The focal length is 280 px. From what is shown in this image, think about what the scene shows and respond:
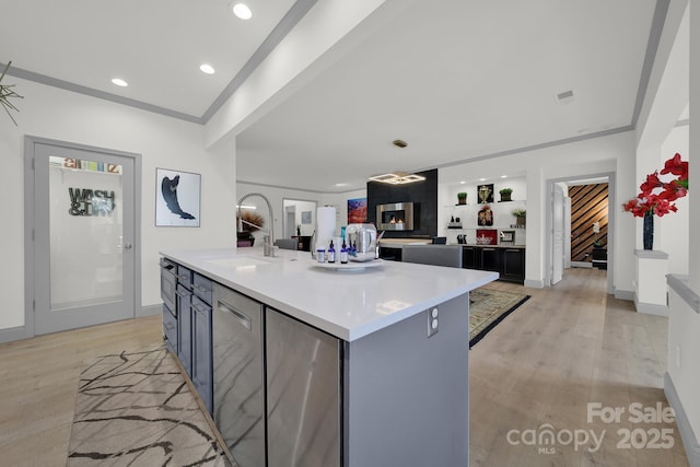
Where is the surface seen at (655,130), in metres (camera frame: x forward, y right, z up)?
(3.30, 3.67, 1.23)

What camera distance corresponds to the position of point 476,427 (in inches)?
60.8

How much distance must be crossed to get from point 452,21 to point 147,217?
3840 mm

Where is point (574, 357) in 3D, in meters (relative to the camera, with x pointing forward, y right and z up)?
(2.35, 1.92, -1.06)

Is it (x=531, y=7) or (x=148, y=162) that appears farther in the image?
(x=148, y=162)

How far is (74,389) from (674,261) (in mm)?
7049

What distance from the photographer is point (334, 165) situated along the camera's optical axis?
669 centimetres

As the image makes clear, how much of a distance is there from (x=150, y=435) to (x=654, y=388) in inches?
125

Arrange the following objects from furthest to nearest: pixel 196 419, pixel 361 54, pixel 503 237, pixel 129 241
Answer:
pixel 503 237 → pixel 129 241 → pixel 361 54 → pixel 196 419

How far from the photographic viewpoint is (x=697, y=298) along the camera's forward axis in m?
1.21

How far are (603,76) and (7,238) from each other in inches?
243

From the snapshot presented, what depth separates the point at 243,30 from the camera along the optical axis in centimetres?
217

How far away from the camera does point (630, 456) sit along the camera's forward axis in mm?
1357

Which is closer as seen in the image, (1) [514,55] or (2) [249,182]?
(1) [514,55]

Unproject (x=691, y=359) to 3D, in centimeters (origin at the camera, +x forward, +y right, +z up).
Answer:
(134, 166, -61)

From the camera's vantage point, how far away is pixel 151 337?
2.79 metres

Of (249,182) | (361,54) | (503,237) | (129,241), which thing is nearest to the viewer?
(361,54)

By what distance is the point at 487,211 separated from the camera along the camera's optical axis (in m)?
6.35

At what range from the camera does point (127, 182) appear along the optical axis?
3.31 meters

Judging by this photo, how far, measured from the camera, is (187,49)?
7.89ft

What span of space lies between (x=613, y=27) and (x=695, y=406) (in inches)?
102

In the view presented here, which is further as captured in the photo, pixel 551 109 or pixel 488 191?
pixel 488 191

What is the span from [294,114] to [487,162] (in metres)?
4.13
